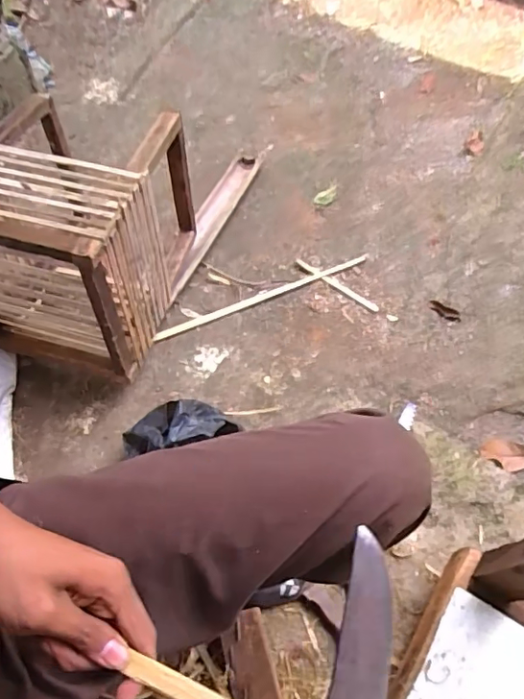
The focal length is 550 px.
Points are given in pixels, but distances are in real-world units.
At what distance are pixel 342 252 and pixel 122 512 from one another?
2.975 feet

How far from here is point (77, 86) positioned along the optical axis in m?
1.44

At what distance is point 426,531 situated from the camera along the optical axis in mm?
907

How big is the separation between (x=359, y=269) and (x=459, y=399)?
0.33 m

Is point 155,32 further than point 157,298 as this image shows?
Yes

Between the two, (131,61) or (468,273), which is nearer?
(468,273)

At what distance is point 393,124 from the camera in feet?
4.85

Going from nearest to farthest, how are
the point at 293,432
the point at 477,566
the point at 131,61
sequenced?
the point at 293,432 < the point at 477,566 < the point at 131,61

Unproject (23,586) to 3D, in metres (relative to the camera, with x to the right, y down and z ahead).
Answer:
(-0.140, 0.139, 0.294)

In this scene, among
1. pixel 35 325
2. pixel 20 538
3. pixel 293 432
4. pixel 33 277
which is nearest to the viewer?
pixel 20 538

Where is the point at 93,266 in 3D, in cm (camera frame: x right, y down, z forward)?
(-22.4, -10.7, 72.2)

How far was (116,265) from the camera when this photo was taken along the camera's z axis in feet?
2.56

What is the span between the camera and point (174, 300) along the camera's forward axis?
106.3cm

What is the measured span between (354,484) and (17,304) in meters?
0.71

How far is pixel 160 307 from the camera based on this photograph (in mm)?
1009

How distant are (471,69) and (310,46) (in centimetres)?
42.3

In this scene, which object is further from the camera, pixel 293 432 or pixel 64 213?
pixel 64 213

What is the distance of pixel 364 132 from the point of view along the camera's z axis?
145.5 centimetres

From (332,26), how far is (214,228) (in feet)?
2.64

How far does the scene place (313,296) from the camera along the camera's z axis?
114.8cm

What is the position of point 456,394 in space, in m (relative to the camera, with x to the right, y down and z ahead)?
(0.358, 0.090, 1.070)

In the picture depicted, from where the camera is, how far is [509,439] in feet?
3.44

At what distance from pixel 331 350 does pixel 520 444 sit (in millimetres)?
380
